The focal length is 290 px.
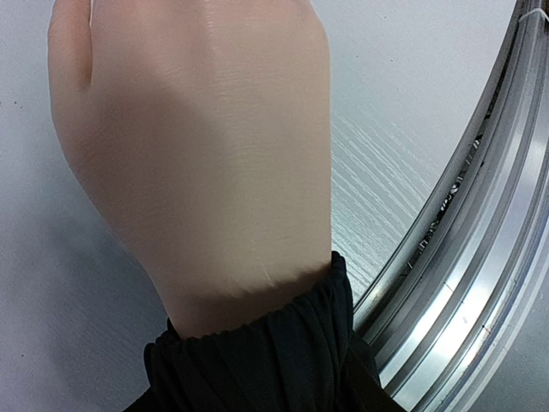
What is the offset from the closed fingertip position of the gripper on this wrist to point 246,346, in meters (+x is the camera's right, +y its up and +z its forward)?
(-0.004, 0.024, -0.039)

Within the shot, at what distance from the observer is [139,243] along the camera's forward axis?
6.9 cm

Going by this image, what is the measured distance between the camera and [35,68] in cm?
10.1

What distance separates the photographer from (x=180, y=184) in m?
0.063

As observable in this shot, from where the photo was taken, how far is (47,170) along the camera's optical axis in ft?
0.334

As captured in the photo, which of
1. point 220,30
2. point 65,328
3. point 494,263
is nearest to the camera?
point 220,30

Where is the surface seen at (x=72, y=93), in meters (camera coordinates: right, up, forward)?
(-0.054, 0.030, 0.066)

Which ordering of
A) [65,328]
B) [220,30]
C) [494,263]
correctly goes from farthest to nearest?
[494,263] > [65,328] > [220,30]

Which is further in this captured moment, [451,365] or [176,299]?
[451,365]

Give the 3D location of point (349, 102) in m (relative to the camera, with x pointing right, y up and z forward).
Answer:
(0.038, 0.044, 0.124)

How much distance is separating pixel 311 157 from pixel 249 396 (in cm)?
5.7

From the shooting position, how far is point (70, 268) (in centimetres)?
10.3

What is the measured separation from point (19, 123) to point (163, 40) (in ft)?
0.326

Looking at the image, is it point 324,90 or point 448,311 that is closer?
point 324,90

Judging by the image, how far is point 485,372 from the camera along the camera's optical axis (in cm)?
11.8

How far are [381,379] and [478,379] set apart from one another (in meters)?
0.074

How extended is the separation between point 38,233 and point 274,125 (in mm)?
111

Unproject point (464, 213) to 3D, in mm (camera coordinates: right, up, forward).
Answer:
(101, -6, 126)

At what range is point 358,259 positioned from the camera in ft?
0.401

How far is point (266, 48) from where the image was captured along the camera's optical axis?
0.065 metres

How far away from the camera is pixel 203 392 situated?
2.08 inches

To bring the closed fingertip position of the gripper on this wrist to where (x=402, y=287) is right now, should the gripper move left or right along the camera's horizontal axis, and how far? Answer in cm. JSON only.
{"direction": "right", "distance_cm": 6.5}

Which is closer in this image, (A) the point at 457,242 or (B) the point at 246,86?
(B) the point at 246,86

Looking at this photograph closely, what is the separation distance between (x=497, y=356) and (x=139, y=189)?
20.1 cm

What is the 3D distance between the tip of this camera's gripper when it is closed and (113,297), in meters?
0.065

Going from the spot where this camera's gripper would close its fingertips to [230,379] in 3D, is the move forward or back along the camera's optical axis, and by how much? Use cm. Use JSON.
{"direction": "back", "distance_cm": 4.1}

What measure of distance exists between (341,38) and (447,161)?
0.083 m
